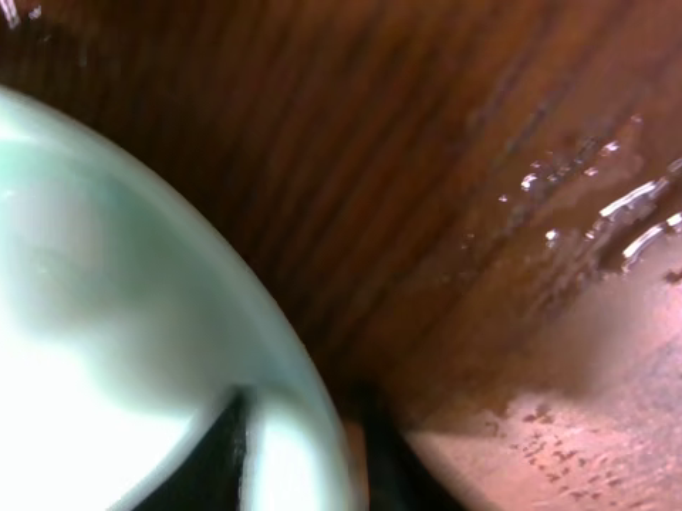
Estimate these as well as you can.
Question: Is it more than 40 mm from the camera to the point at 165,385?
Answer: yes

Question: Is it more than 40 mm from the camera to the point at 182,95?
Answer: yes

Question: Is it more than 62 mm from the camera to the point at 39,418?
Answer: yes

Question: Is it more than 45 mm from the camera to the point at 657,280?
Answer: yes

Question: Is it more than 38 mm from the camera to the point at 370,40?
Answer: yes

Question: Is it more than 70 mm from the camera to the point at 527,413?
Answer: yes

